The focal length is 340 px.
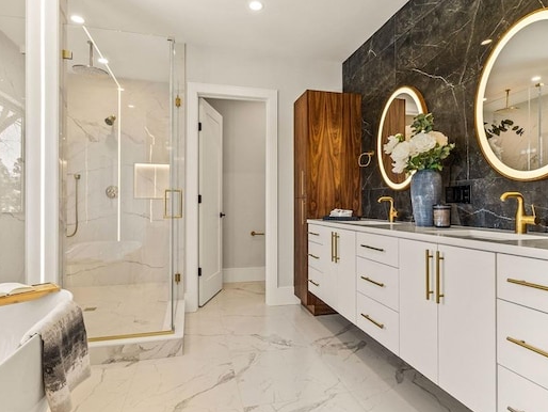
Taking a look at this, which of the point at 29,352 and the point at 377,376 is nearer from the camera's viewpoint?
the point at 29,352

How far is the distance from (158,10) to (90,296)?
2388mm

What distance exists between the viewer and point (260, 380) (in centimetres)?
198

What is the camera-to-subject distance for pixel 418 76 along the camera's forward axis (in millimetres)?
2446

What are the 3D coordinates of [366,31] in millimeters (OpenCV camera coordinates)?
(828, -1562, 3005)

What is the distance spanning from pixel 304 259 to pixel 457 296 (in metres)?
1.97

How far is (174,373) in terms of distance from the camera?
209 cm

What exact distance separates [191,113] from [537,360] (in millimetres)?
3088

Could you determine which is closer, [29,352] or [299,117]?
[29,352]

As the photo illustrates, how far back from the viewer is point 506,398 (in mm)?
1121

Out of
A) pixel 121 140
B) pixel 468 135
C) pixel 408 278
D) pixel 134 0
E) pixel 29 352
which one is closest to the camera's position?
pixel 29 352

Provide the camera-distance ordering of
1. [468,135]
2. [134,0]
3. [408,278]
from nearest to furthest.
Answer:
[408,278] → [468,135] → [134,0]

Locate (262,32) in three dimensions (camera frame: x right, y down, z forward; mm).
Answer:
(-98, -1544, 3002)

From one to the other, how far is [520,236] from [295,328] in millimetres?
1834

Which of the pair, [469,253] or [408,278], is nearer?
[469,253]

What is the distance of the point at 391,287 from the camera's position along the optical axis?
5.84 feet

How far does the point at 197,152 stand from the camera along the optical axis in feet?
10.9

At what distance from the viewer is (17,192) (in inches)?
88.9

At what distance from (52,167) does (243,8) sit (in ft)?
5.95

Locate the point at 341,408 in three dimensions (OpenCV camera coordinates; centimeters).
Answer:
(34, 102, 171)

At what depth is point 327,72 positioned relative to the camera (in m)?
3.65

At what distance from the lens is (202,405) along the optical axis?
174 cm

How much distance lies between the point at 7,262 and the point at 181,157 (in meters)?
1.58
